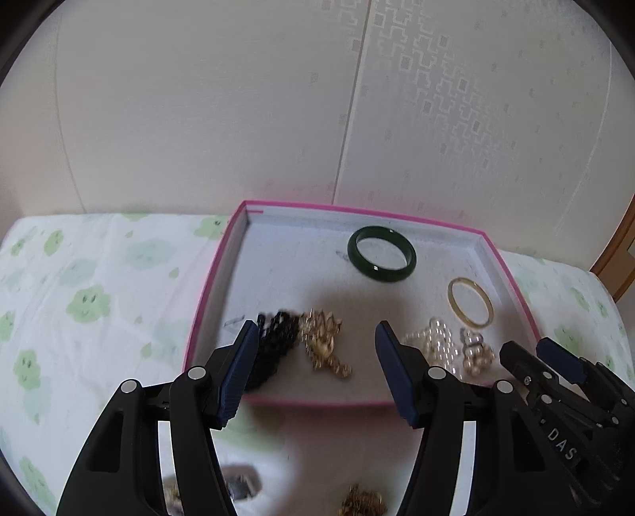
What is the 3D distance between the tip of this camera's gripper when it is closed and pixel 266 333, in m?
0.041

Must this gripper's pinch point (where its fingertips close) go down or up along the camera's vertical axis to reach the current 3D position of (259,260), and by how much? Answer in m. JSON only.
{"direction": "up", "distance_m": 0.039}

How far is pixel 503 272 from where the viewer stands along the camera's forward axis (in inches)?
8.67

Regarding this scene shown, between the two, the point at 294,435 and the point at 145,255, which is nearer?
the point at 294,435

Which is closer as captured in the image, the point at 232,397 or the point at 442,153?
the point at 232,397

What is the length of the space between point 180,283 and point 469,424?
266mm

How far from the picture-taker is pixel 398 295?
8.37 inches

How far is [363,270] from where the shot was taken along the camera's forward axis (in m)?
0.220

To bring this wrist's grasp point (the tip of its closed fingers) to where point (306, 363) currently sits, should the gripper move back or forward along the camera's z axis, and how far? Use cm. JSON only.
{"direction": "forward", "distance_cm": 3.0}

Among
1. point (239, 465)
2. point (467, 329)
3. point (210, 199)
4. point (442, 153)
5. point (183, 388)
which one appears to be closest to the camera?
point (183, 388)

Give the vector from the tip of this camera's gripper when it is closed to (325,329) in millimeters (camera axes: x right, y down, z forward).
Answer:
(6, 10, 40)

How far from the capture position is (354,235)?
9.41 inches

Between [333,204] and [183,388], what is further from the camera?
[333,204]

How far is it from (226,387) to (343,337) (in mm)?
121

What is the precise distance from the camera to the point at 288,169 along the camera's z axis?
235 mm

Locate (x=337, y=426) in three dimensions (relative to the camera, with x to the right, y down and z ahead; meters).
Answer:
(0.013, 0.102, 0.132)

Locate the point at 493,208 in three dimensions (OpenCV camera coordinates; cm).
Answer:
(23.3, -7.6, 25.5)

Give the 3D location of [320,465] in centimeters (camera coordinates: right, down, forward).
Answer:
(0.2, 12.1, 11.2)

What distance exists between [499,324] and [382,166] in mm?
206

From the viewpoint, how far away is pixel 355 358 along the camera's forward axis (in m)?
0.167

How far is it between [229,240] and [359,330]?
0.134 metres

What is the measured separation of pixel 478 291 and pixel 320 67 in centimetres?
27.3

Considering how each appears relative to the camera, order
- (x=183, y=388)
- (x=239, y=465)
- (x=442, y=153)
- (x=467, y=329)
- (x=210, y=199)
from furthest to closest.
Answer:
(x=210, y=199)
(x=442, y=153)
(x=467, y=329)
(x=239, y=465)
(x=183, y=388)

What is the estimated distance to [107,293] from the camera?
0.169 metres

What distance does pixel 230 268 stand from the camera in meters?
0.206

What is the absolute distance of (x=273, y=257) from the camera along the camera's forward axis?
22.6 cm

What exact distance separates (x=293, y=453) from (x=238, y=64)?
0.984ft
